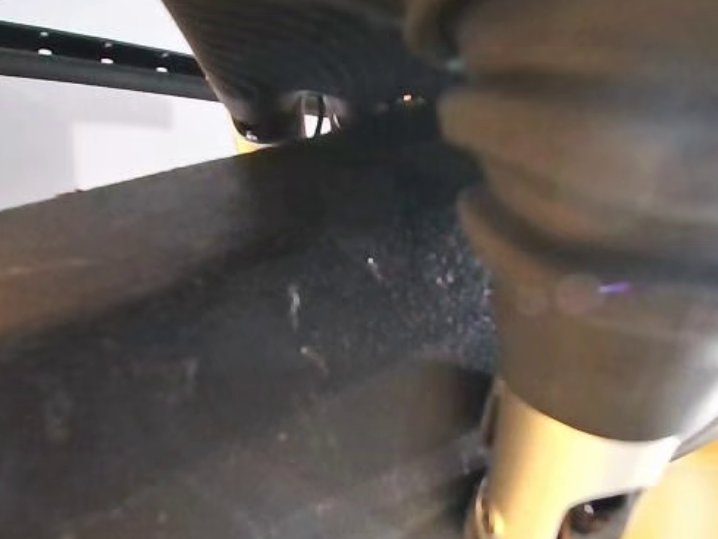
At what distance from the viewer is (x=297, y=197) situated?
0.249 ft

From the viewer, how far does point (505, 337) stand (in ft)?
0.202

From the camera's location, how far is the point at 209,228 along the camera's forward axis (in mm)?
70

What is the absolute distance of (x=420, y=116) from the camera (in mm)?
87

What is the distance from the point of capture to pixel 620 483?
5.9 centimetres

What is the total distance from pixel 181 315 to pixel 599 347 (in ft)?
0.180

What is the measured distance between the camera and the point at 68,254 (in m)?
0.065

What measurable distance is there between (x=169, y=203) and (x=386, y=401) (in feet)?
0.152

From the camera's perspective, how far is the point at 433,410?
0.243ft

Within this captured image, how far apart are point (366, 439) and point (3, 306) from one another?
5.3cm

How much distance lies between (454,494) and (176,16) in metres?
0.095

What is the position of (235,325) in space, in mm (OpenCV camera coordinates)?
(-17, 8, 64)

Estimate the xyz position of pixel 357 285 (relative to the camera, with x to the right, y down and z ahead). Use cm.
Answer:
(0.0, 0.3, 7.0)

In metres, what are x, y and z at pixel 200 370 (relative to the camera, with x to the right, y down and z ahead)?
(-0.022, 0.014, 0.062)

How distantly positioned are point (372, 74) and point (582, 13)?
43 millimetres

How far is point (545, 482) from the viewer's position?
0.203ft

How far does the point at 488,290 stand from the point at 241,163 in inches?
1.90

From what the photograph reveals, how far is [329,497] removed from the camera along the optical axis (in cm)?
7.2
